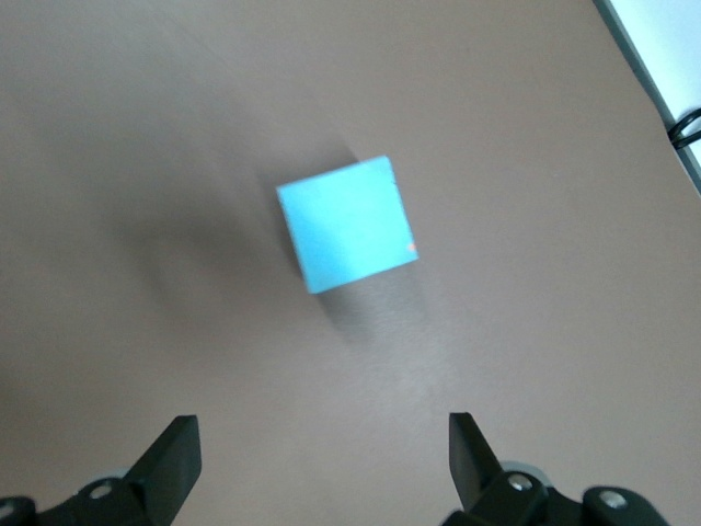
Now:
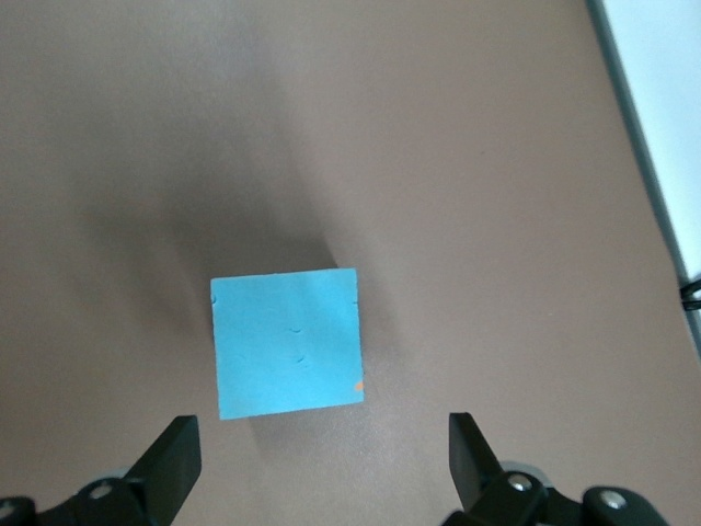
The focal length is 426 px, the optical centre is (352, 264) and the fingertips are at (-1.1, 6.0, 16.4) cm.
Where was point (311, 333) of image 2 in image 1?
[364, 213]
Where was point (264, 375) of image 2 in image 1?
[337, 252]
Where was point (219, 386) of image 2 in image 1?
[304, 268]
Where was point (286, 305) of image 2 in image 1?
[340, 196]
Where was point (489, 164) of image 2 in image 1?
[475, 58]
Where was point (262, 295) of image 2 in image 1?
[319, 192]
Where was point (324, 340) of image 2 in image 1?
[376, 216]
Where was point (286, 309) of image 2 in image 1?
[340, 199]
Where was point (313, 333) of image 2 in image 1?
[366, 213]
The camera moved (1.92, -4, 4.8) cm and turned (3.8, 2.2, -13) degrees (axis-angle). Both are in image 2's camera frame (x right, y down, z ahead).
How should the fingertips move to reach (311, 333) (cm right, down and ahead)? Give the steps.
Match in image 1: (364, 213)
Lens distortion: small
Corrected for the turn = (364, 213) rotated by (-3.8, -2.2, 13) degrees = (356, 243)
Parallax in y = 243 - 333 = -90 px
Pixels from centre = 243 - 264 = -21 px
Depth = (focal length × move down - pixels from centre × move ahead) / parallax = (426 × (-4) - (-21) × 4.8) / (-90) = (-1704 - (-100.8)) / (-90) = -1603.2 / (-90) = 17.8 cm
Right of the camera = (x - centre x) × depth / focal length = (311 - 352) × 17.8 / 426 = -1.7 cm
Down from the camera = (y - centre y) × depth / focal length = (333 - 264) × 17.8 / 426 = 2.9 cm
From the fingertips = (right, down, depth) - fingertips = (-1.7, 2.9, 17.8) - (-1.1, 6.0, 16.4) = (-0.6, -3.1, 1.4) cm
Between the fingers? no
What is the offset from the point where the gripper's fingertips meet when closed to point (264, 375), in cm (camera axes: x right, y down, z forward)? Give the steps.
Match in image 1: (337, 252)
Lens distortion: small
Corrected for the turn = (337, 252) rotated by (-3.8, -2.2, 13) degrees = (321, 275)
Parallax in y = 275 - 375 = -100 px
Pixels from centre = 275 - 264 = 11 px
Depth = (focal length × move down - pixels from centre × move ahead) / parallax = (426 × (-4) - 11 × 4.8) / (-100) = (-1704 - 52.8) / (-100) = -1756.8 / (-100) = 17.6 cm
Right of the camera = (x - centre x) × depth / focal length = (264 - 352) × 17.6 / 426 = -3.6 cm
Down from the camera = (y - centre y) × depth / focal length = (375 - 264) × 17.6 / 426 = 4.6 cm
From the fingertips = (right, down, depth) - fingertips = (-3.6, 4.6, 17.6) - (-1.1, 6.0, 16.4) = (-2.5, -1.4, 1.2) cm
Between the fingers? maybe
